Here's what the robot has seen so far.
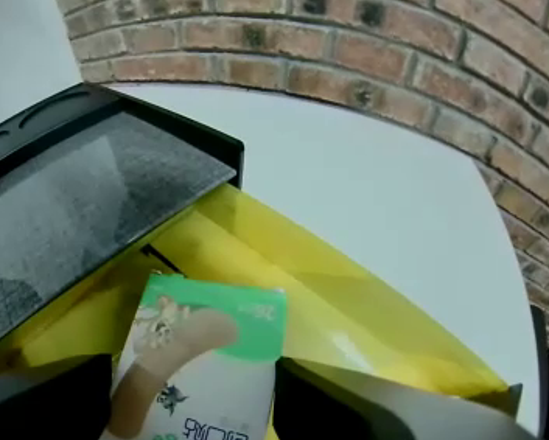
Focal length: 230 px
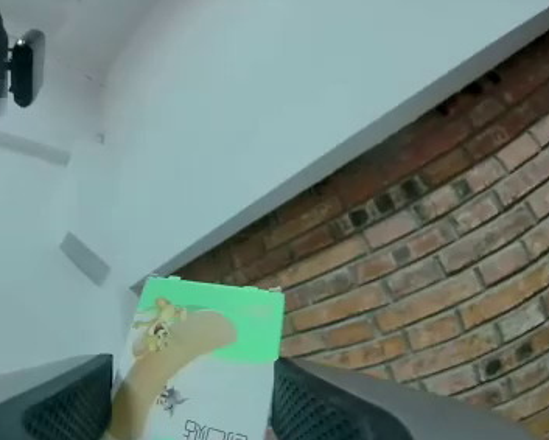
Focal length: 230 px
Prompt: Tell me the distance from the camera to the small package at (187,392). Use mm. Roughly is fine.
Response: roughly 78 mm

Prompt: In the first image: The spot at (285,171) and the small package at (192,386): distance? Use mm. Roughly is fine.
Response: roughly 224 mm

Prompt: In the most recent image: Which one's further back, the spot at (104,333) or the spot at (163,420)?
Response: the spot at (104,333)

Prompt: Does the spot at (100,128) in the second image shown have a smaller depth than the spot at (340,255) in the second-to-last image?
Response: no

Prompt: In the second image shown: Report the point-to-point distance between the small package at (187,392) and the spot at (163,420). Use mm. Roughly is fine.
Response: roughly 16 mm

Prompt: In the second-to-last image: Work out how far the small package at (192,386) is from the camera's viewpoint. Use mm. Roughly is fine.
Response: roughly 75 mm

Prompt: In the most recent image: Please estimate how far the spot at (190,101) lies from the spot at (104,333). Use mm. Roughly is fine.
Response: roughly 941 mm

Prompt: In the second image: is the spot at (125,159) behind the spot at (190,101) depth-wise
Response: yes

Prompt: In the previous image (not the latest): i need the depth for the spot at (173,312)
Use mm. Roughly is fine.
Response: roughly 88 mm

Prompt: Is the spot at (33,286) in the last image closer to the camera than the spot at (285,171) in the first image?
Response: no

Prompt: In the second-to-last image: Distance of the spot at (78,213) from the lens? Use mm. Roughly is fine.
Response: roughly 102 mm

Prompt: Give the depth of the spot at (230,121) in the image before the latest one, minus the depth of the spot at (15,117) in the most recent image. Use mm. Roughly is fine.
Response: -345 mm

